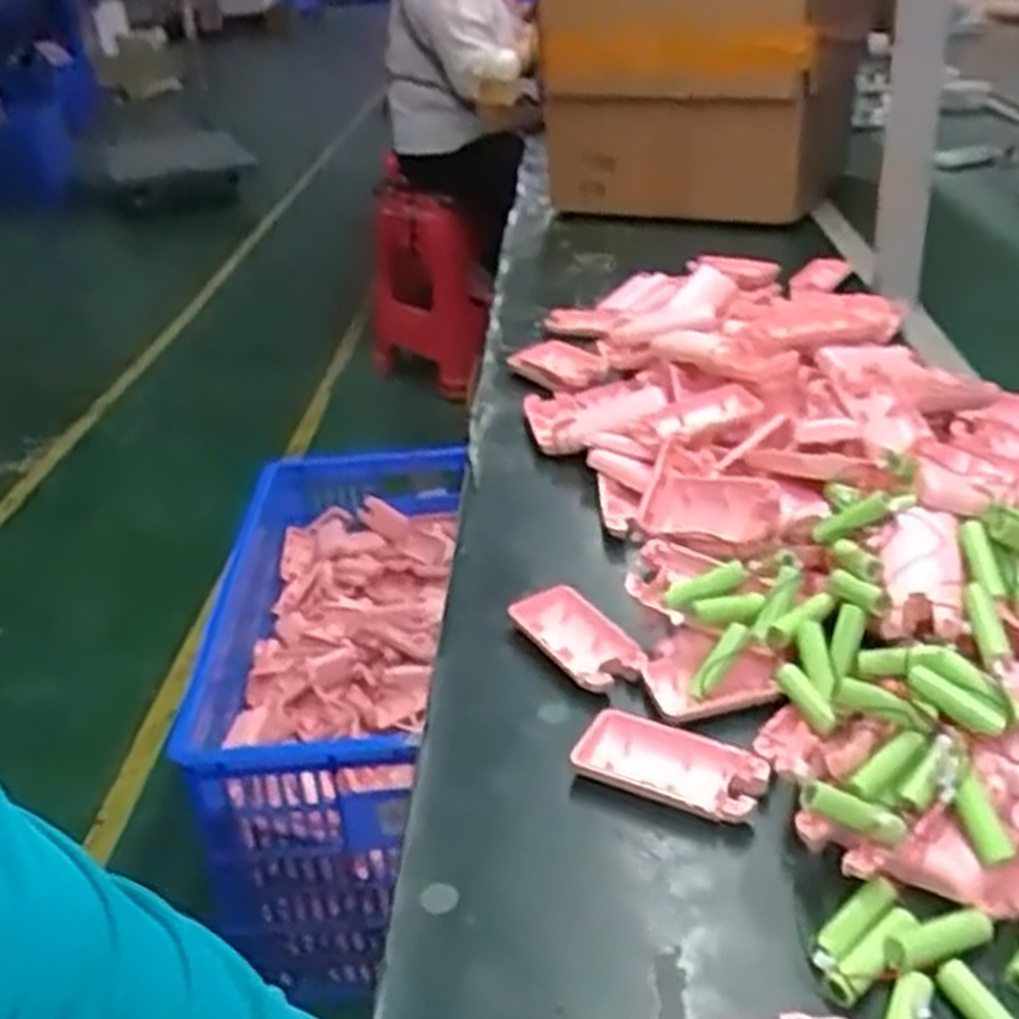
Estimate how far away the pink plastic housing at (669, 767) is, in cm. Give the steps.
Edge pixels: (581, 736), (760, 796)
Physical size ≈ 9.8 cm
Size in the image = √((760 − 581)² + (796 − 736)²) = 189 px
Focal length ≈ 1090 px
Depth = focal length × physical size / size in the image = 1090 × 9.8 / 189 = 56.5 cm
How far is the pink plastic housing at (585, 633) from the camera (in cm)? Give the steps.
Edge pixels: (535, 593), (630, 680)
Physical size ≈ 7.9 cm
Size in the image = √((630 − 535)² + (680 − 593)²) = 129 px
Depth = focal length × physical size / size in the image = 1090 × 7.9 / 129 = 66.8 cm
